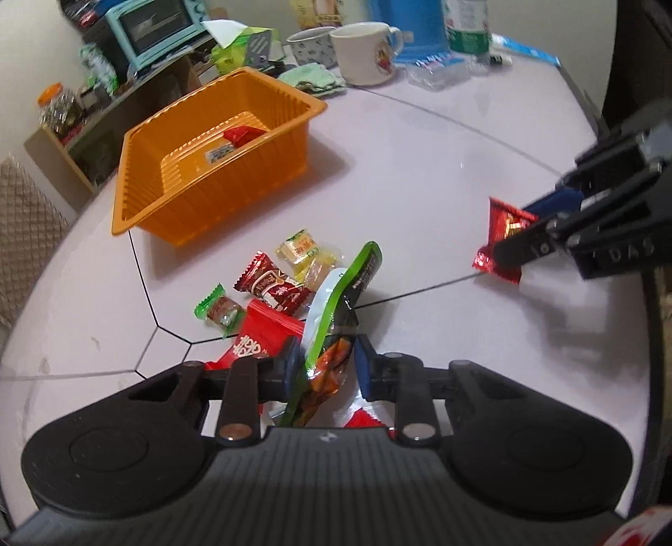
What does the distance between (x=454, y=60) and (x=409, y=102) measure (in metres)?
0.113

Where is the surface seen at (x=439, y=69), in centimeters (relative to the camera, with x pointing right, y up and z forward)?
(14.7, 25.8, 33.5)

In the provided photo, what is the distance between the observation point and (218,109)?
41.1 cm

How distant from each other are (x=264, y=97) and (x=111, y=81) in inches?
39.65

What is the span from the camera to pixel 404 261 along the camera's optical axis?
22.0 centimetres

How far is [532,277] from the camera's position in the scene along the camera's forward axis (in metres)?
0.188

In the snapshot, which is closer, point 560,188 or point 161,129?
point 560,188

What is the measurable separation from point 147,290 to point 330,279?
201mm

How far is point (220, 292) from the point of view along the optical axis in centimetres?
22.5

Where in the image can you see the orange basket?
(209,177)

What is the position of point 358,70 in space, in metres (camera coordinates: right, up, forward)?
(0.042, 0.266, 0.369)

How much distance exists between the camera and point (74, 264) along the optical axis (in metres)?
0.329

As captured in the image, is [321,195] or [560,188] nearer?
[560,188]

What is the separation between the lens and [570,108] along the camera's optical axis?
291 mm

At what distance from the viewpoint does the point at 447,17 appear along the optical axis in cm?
31.9

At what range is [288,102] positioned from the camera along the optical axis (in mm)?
288

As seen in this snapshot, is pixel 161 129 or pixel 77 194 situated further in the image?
pixel 77 194

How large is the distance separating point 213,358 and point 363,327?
0.109 meters
